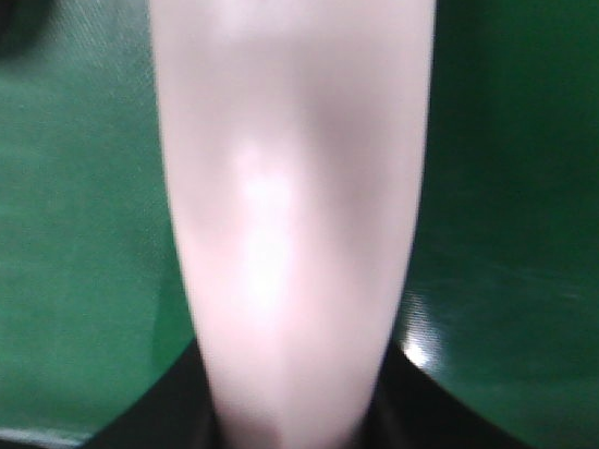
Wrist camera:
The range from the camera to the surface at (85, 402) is 0.211 m.
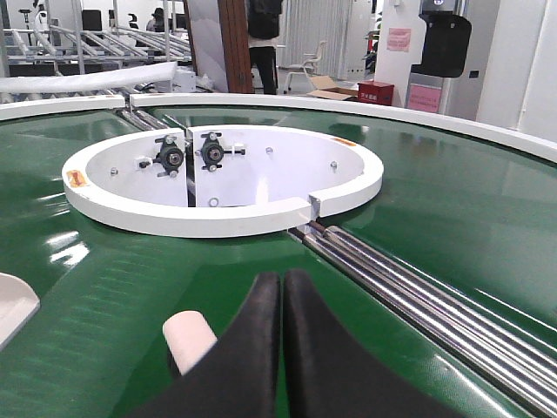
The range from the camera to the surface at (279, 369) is 0.109 m.
